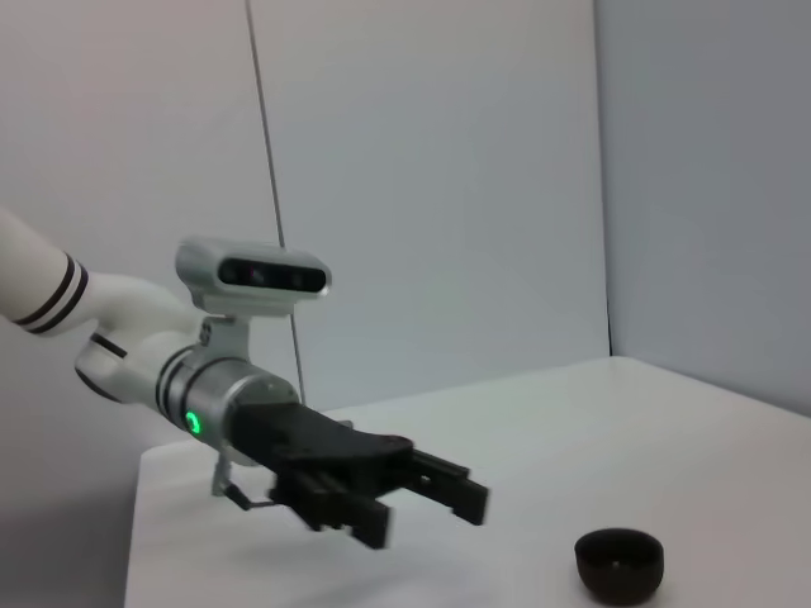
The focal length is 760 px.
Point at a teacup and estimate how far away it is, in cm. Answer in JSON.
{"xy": [620, 564], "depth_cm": 47.0}
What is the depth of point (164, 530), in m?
0.613
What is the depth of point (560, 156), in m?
0.916
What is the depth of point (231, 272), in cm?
49.5
